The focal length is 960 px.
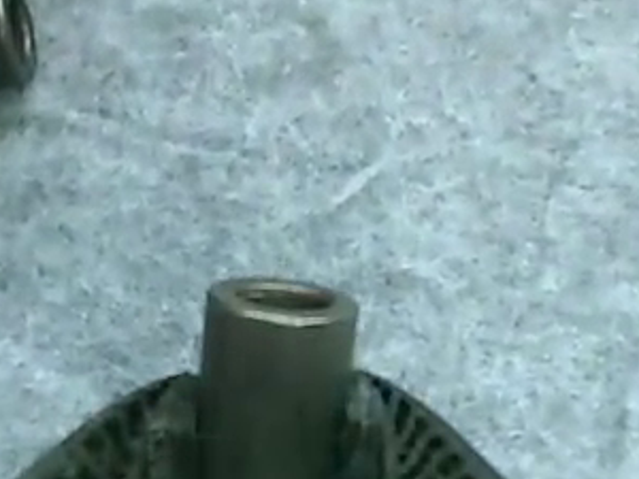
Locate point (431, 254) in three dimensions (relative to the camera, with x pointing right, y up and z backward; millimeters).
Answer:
(18, -2, -157)

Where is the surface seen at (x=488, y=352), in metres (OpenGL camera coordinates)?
(0.027, -0.018, -0.154)

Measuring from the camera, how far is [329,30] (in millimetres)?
163

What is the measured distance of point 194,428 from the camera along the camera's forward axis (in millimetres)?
110

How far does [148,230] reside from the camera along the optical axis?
6.20 inches

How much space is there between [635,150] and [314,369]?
3.22 inches

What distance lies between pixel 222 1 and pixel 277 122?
0.078 ft

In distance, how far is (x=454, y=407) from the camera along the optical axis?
0.501 ft

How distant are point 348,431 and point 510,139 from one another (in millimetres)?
70

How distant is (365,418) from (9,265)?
0.075m

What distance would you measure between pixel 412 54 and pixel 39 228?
0.069 metres

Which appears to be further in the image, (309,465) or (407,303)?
(407,303)

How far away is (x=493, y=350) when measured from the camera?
0.154 metres

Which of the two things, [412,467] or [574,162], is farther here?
[574,162]

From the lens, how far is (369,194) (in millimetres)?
158

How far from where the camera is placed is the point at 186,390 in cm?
11.5

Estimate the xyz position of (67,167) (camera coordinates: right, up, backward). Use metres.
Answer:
(-0.042, 0.012, -0.159)

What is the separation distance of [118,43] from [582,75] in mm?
79

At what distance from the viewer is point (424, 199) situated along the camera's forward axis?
158mm

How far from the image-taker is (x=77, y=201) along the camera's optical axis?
0.158 meters

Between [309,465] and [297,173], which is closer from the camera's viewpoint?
[309,465]
